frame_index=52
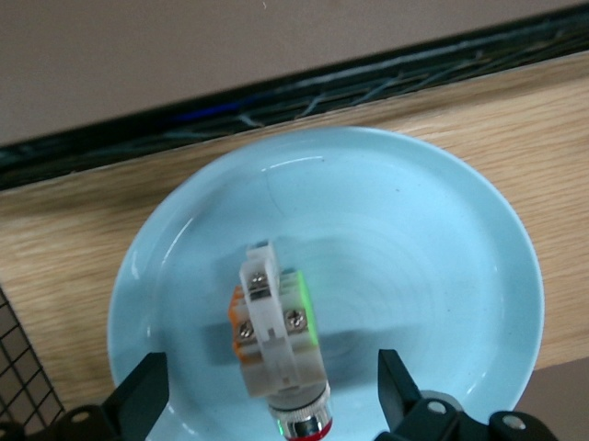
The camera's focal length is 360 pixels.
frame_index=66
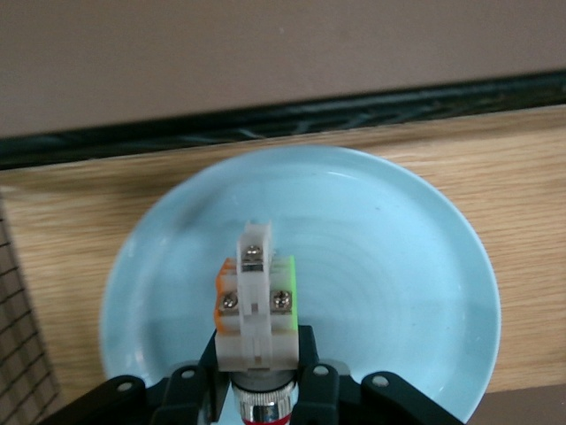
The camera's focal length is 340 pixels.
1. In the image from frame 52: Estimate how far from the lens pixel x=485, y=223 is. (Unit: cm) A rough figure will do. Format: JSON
{"result_cm": 16}
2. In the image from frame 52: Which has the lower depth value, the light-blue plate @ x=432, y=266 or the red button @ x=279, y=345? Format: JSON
{"result": "red button"}
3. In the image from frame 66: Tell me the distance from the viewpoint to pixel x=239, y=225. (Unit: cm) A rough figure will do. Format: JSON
{"result_cm": 16}
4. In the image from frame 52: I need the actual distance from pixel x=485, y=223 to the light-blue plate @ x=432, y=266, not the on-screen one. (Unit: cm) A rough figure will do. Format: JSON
{"result_cm": 3}
